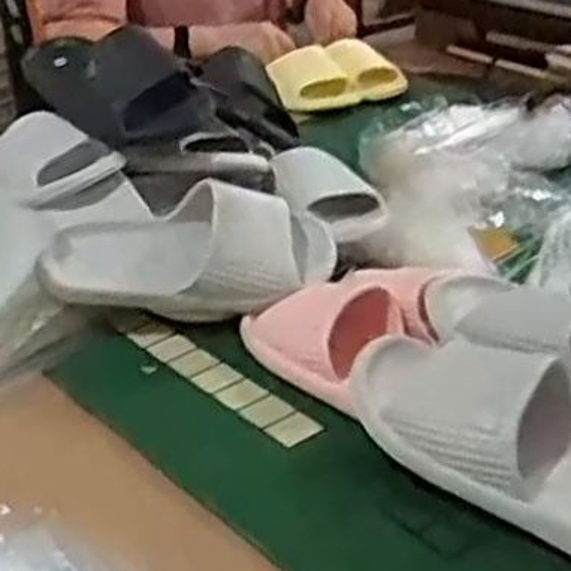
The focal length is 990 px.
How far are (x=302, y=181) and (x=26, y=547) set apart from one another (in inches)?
20.52

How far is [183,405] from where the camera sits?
0.82 metres

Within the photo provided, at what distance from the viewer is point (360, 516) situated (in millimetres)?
745

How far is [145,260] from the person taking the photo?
90.1cm

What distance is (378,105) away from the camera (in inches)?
60.53

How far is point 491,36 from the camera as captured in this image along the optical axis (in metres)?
1.77

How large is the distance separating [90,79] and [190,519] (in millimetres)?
524

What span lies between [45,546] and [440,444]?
0.924ft

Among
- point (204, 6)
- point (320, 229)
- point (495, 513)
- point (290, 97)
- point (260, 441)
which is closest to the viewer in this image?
point (495, 513)

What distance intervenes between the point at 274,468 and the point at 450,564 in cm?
14.7

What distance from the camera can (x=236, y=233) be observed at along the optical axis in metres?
0.90

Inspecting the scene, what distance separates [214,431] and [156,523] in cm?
9.9

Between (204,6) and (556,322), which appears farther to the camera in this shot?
(204,6)

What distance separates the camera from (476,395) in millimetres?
710

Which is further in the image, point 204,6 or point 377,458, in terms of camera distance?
point 204,6

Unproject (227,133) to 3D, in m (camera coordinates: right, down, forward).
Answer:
(-0.061, -0.161, 1.041)

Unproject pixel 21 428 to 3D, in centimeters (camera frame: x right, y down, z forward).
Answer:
(-22.4, 12.1, 82.4)

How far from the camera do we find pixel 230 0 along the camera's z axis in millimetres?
1761

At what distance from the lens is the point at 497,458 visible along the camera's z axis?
688 millimetres

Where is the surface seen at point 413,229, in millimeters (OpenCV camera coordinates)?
(145, -65, 1152)

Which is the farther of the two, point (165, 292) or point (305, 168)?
point (305, 168)

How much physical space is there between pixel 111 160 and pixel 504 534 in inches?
20.47

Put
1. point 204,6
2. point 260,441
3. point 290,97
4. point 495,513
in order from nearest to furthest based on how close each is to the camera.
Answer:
point 495,513 → point 260,441 → point 290,97 → point 204,6
